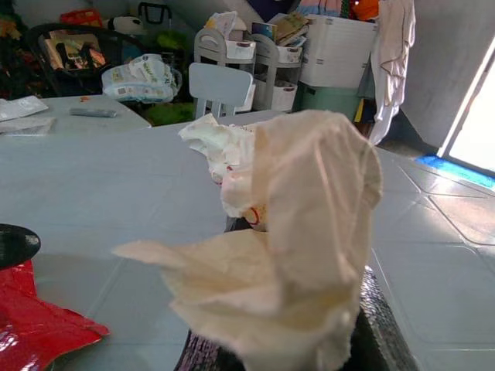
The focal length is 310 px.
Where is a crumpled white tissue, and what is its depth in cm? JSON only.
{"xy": [286, 233], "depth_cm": 6.7}
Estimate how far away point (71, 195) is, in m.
0.310
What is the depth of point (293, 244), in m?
0.066
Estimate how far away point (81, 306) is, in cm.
19.8
